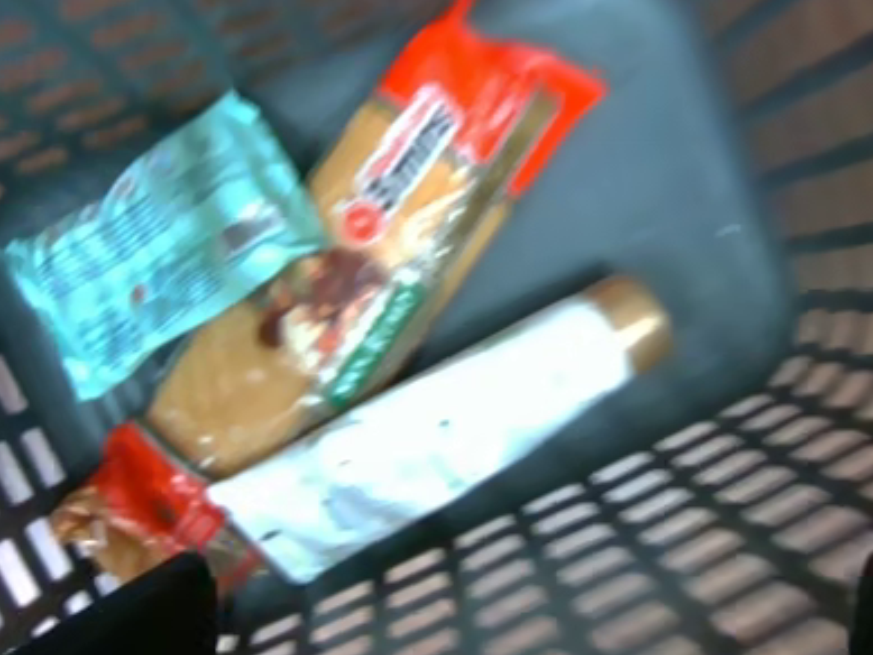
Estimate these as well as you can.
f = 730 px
> To keep a tool well away from the snack pack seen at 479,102, on which side of the teal packet seen at 144,263 should it wait, right or left in the image?
A: right
B: left
B: left
> To switch this shot from landscape to portrait, suppose you rotate it a quarter turn to the left, counterclockwise. Would the teal packet seen at 144,263 then sit below or above the snack pack?
A: below
B: above
A: below
